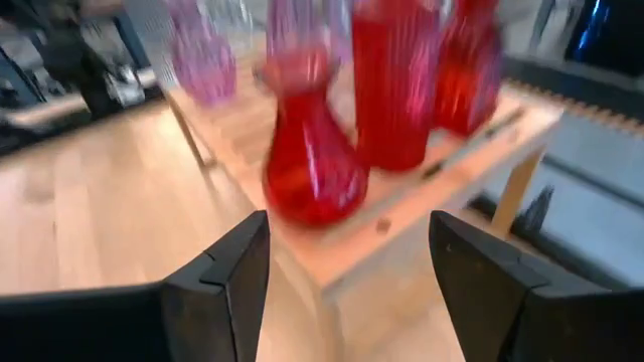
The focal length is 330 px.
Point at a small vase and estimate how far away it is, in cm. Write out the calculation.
Pixel: (202, 53)
Edge pixels: (172, 55), (229, 48)
Apparent size = √((229 - 172)² + (55 - 48)²) = 57 px
Actual size ≈ 5.7 cm
Distance = focal length · actual size / apparent size = 330 · 5.7 / 57 = 33.0 cm
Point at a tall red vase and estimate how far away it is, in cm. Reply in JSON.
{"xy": [396, 24], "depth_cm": 17.6}
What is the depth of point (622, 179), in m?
1.514
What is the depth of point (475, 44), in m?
0.212
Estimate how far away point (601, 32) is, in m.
2.245
